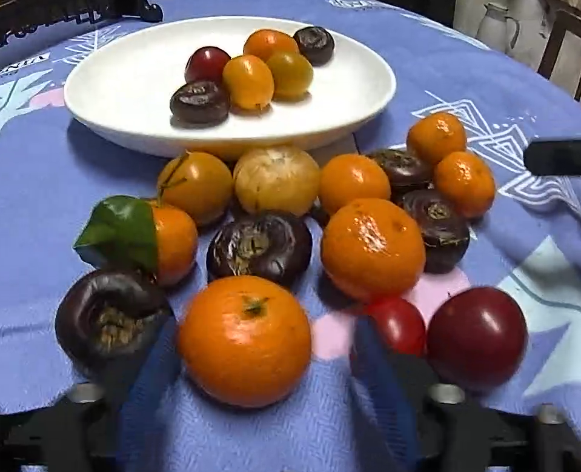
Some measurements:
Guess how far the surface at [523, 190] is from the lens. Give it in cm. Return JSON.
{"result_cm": 22.7}
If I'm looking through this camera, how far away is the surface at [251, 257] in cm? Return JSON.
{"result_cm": 15.0}
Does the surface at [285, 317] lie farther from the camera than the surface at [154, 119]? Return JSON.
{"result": false}
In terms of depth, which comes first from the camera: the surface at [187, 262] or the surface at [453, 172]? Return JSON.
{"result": "surface at [187, 262]"}
